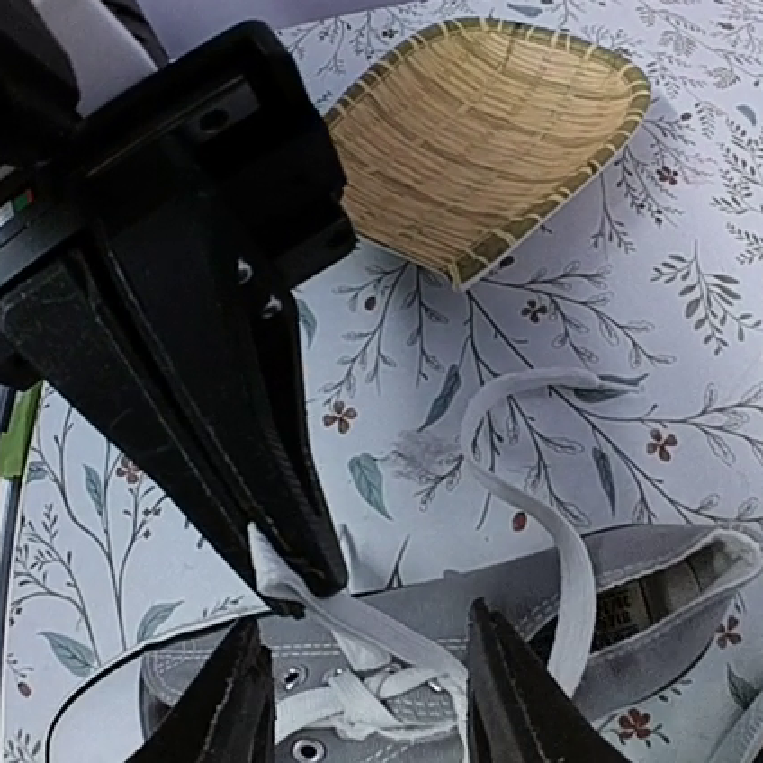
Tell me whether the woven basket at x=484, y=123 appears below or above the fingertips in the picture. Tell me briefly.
The woven basket at x=484, y=123 appears above the fingertips in the picture.

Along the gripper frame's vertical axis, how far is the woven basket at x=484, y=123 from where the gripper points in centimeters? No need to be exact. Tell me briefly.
Roughly 5 centimeters up.

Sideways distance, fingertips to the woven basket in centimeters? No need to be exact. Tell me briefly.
8 centimeters to the right.

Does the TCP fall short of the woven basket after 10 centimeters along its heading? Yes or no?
yes

